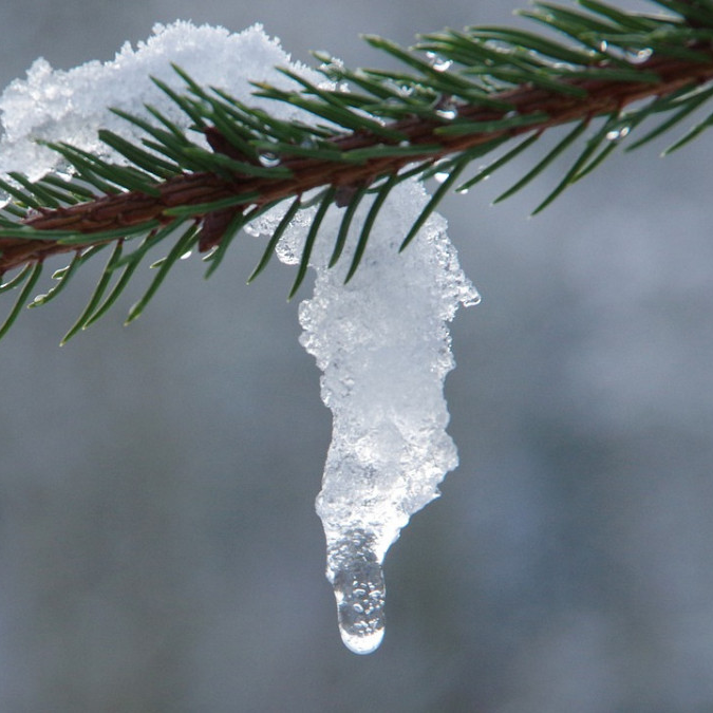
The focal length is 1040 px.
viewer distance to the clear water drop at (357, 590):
14 cm
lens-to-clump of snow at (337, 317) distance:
13 cm
